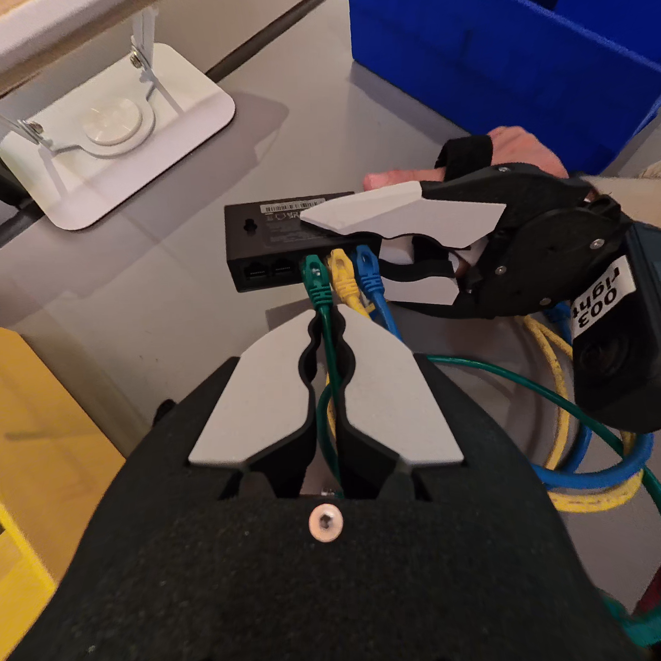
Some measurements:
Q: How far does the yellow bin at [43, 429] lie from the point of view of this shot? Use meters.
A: About 0.178 meters
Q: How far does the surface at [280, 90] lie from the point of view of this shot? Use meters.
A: About 0.312 meters
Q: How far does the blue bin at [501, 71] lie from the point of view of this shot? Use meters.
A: About 0.226 meters
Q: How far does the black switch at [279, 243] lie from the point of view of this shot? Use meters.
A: About 0.147 meters
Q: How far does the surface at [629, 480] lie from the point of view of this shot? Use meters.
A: About 0.131 meters
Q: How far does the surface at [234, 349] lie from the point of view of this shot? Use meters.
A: About 0.240 meters
